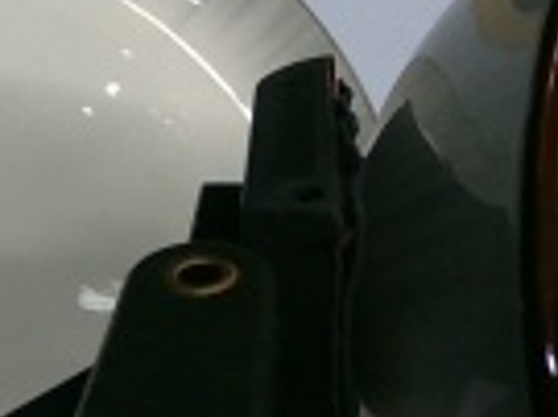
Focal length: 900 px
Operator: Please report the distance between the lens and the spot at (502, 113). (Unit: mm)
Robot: 83 millimeters.
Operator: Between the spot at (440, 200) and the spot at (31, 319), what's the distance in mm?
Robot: Around 126 millimeters.
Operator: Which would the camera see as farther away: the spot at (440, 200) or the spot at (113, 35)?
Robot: The spot at (113, 35) is the farther one.
